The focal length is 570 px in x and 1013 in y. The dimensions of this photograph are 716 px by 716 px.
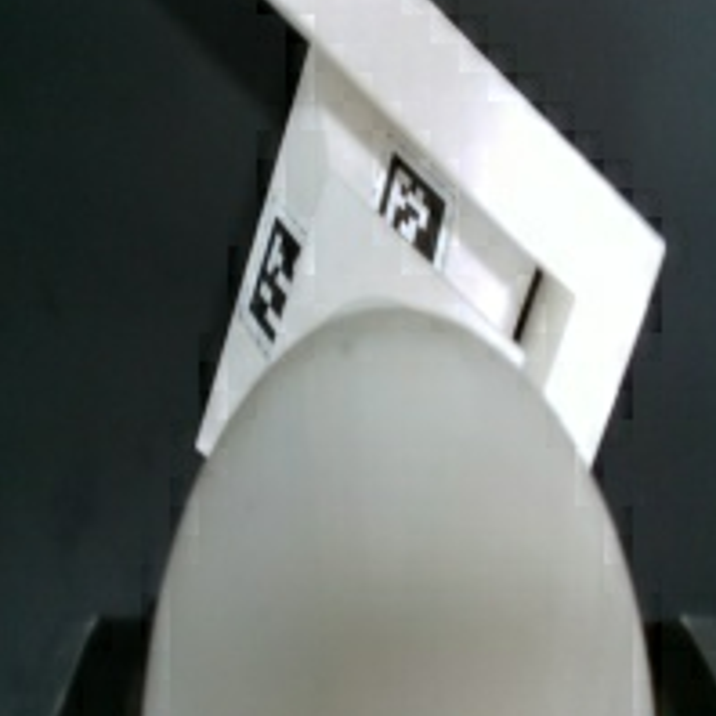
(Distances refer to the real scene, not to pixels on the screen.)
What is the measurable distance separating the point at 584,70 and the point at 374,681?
166 millimetres

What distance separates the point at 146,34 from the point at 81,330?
0.062 metres

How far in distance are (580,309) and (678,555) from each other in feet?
0.274

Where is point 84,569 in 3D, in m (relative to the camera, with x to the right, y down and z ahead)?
(-0.100, 0.044, 0.209)

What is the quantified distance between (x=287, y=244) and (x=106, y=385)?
74 millimetres

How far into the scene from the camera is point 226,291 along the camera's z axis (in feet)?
0.649

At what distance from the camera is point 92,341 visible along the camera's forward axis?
7.82 inches

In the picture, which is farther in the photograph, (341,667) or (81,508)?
(81,508)

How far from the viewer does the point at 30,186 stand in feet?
0.629

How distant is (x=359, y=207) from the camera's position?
0.135 m

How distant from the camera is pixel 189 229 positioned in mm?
195

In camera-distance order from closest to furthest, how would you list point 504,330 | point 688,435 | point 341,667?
1. point 341,667
2. point 504,330
3. point 688,435

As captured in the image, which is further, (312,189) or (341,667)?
(312,189)

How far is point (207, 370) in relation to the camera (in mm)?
201

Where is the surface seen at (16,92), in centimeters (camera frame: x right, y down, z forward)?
(-11.3, -4.9, 18.8)

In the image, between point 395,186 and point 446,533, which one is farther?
point 395,186

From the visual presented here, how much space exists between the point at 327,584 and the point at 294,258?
11.7 centimetres

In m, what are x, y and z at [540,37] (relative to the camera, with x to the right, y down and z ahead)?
(0.061, -0.060, 0.191)

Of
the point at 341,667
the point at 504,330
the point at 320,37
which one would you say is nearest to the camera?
the point at 341,667

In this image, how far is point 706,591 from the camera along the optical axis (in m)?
0.216

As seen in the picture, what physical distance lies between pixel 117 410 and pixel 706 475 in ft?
0.699

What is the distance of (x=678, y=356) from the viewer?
205mm

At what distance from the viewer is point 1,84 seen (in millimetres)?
187
